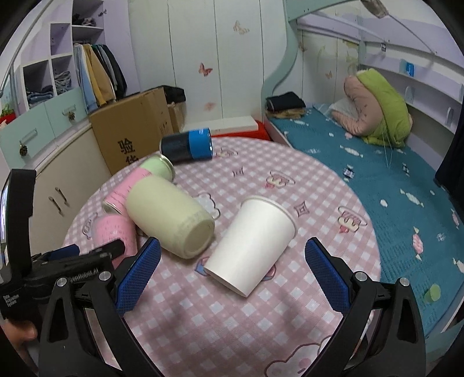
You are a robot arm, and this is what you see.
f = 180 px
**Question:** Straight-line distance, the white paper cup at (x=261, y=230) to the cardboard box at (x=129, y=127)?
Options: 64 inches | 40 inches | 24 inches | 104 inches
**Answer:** 40 inches

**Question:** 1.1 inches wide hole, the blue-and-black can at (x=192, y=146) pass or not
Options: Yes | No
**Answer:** No

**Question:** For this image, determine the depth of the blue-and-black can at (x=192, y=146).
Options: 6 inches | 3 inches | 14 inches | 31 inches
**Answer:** 14 inches

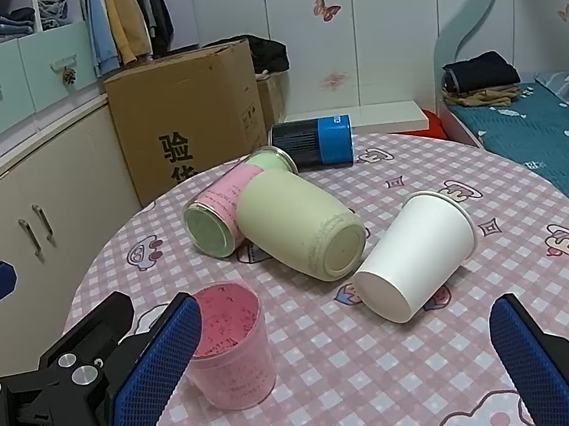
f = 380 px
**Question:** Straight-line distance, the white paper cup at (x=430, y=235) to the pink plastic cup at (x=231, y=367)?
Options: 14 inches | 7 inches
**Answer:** 7 inches

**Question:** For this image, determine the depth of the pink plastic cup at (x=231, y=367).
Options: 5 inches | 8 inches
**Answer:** 8 inches

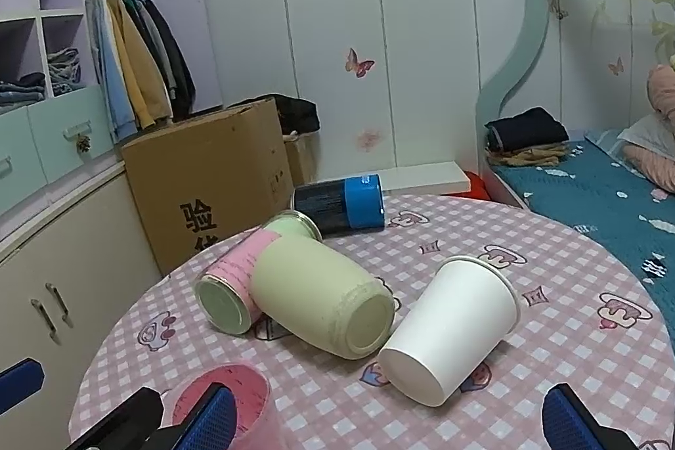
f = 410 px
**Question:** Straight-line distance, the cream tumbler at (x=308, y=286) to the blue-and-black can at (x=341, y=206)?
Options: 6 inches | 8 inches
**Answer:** 8 inches

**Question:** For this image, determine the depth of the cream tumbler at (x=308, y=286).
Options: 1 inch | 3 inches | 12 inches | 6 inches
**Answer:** 12 inches

